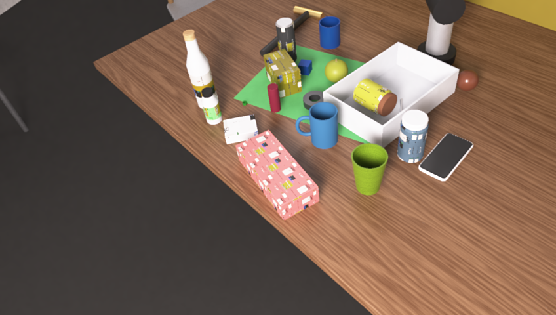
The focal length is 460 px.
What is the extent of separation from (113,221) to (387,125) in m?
1.420

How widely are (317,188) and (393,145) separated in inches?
10.21

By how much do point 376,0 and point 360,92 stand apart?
58.8 cm

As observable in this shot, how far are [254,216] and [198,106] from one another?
0.767 m

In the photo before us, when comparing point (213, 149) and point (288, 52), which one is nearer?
point (213, 149)

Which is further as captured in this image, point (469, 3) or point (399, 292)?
point (469, 3)

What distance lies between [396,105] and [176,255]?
1119 mm

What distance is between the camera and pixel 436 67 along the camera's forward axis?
1.249m

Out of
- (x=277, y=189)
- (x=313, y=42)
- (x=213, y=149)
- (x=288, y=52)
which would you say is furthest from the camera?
(x=313, y=42)

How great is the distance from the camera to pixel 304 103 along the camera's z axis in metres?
1.265

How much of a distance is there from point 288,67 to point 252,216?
2.845 feet

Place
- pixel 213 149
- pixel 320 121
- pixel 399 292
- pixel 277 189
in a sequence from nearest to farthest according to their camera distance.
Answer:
pixel 399 292 → pixel 277 189 → pixel 320 121 → pixel 213 149

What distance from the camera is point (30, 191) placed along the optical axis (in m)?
2.225

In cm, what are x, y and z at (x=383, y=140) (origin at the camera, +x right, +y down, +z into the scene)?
(25.6, -4.2, 111.8)

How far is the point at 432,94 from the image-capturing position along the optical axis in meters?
1.170

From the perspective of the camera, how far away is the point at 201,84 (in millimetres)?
1259

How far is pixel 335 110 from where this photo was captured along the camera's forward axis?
112.6cm

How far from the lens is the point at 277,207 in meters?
1.026

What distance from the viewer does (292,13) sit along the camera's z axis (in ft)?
5.354

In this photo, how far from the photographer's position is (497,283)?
0.871 meters

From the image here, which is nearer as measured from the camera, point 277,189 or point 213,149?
point 277,189

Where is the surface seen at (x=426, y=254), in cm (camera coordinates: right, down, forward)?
(30.0, 19.7, 92.9)

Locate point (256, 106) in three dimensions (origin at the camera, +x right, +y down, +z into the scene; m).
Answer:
(-0.062, -0.144, 1.304)
